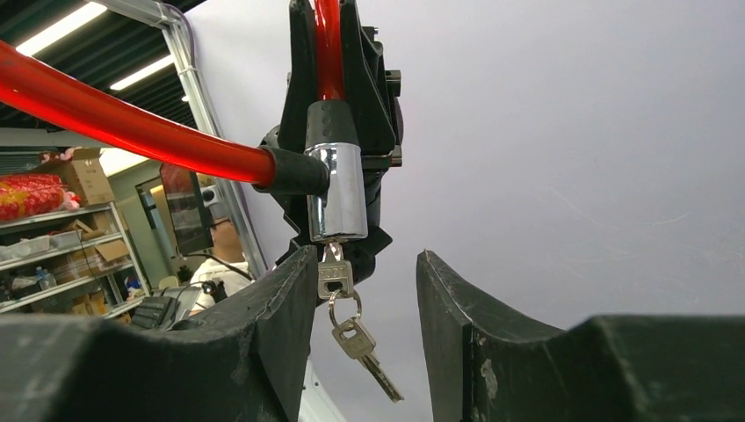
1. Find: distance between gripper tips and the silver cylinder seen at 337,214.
Approx. 1.9cm
